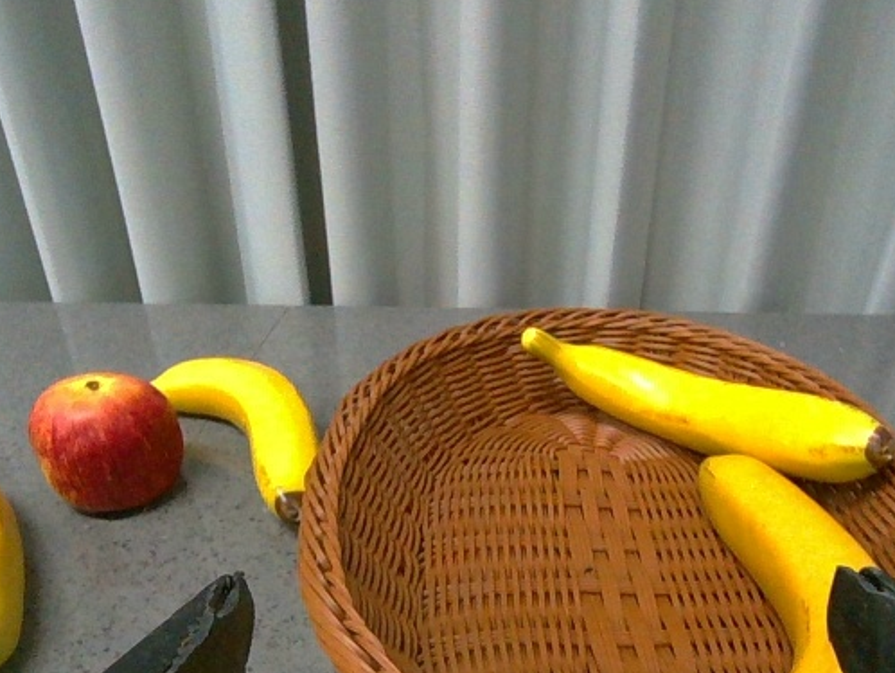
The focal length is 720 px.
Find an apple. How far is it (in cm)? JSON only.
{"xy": [106, 438], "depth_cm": 35.0}
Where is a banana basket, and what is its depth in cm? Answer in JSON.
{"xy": [525, 594], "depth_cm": 30.7}
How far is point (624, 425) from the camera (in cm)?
42.4
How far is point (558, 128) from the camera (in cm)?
60.8
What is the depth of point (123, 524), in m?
0.367
